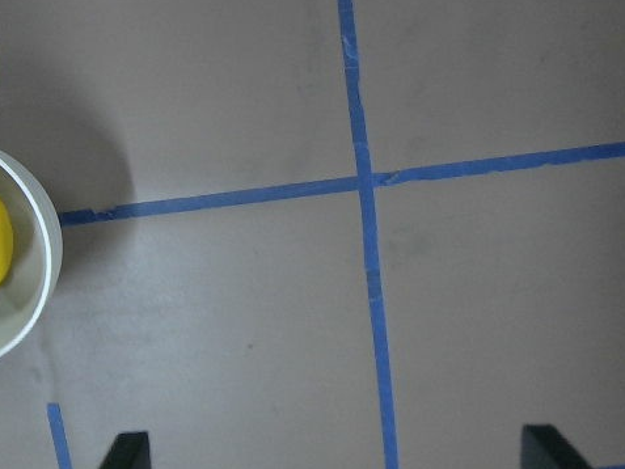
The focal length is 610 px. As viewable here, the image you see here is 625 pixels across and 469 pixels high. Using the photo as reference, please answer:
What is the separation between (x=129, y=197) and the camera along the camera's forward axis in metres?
0.42

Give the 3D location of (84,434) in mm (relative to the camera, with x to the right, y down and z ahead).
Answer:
(-172, 151, 455)

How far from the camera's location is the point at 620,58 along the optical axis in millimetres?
402

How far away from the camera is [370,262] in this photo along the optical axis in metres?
0.43

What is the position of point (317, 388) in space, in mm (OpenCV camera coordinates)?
(4, 113, 448)

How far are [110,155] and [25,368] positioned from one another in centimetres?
17.5

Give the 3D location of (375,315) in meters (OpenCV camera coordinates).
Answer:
(0.045, 0.057, 0.437)

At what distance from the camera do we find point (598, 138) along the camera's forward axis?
413 millimetres

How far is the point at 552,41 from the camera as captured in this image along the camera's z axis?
39.9 centimetres

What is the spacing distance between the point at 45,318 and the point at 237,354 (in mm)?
143

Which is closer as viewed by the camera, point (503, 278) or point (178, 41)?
point (178, 41)

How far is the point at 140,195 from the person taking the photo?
1.363 ft

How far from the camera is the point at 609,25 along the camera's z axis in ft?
1.30

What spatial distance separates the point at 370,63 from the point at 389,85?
19 mm

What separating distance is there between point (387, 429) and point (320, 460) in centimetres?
5.6

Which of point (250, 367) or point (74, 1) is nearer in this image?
point (74, 1)

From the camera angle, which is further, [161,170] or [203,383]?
[203,383]

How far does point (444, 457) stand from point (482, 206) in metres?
0.19

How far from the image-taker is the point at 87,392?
448 mm

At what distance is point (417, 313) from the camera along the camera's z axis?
437mm

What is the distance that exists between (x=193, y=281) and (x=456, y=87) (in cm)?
22.3
